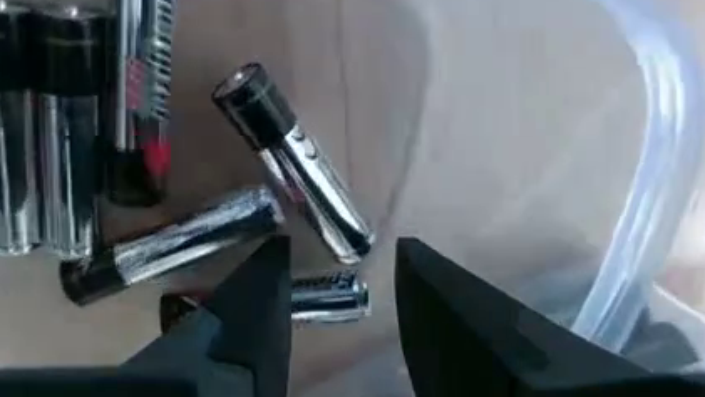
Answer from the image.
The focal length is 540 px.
camera range gap the battery tub near 640,170 over the surface at 565,347 ... 0.059 meters.
camera range gap the surface at 305,391 over the surface at 196,176 ... 0.026 meters.
camera range gap the surface at 590,245 over the surface at 104,133 ... 0.041 meters.
camera range gap the surface at 476,253 over the surface at 111,12 ... 0.043 meters.
estimated 3D distance, the battery tub near 640,170 to the surface at 476,253 ... 0.041 meters.
